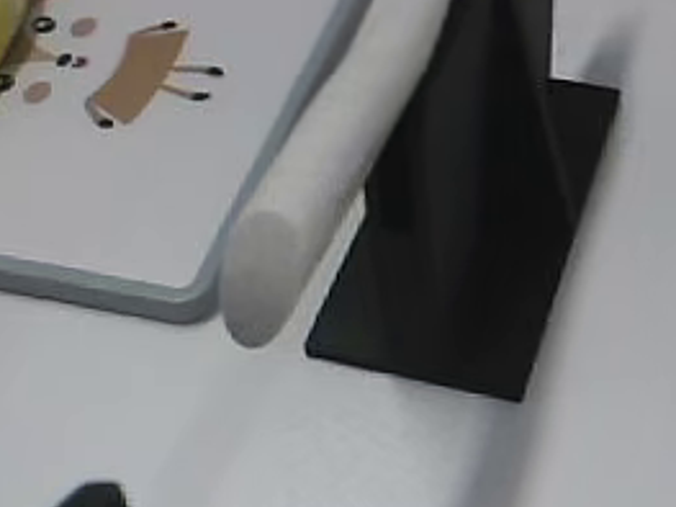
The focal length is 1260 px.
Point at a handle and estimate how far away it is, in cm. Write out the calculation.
Location: (281, 235)
Opposite edges: (300, 121), (372, 161)
Apparent size = √((372 − 300)² + (161 − 121)²) = 82 px
Physical size ≈ 1.9 cm
Distance = focal length × physical size / apparent size = 1260 × 1.9 / 82 = 29.2 cm
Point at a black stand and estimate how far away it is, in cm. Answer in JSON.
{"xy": [445, 286], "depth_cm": 40.6}
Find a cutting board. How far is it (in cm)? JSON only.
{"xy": [91, 176], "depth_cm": 48.0}
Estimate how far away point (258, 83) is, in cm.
51.0
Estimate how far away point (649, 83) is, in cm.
51.1
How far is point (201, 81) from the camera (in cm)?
51.1
